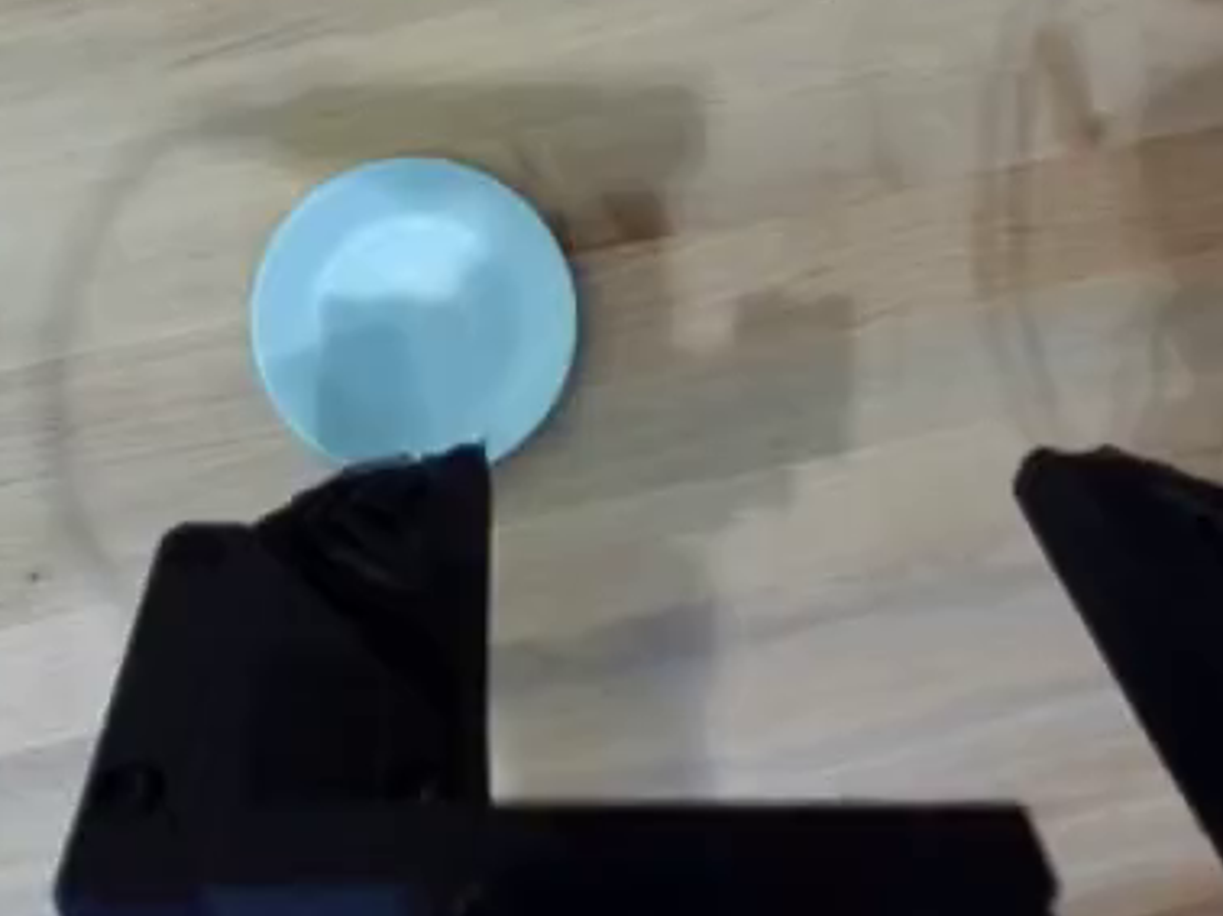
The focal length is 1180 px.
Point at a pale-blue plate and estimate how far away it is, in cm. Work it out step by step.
Pixel: (418, 312)
Opposite edges: (250, 312), (577, 312)
Apparent size = 577 − 250 = 327 px
Real size ≈ 11.6 cm
Distance = focal length × real size / apparent size = 1180 × 11.6 / 327 = 41.9 cm
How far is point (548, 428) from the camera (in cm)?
43.4
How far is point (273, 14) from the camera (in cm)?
41.0
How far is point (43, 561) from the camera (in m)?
0.430
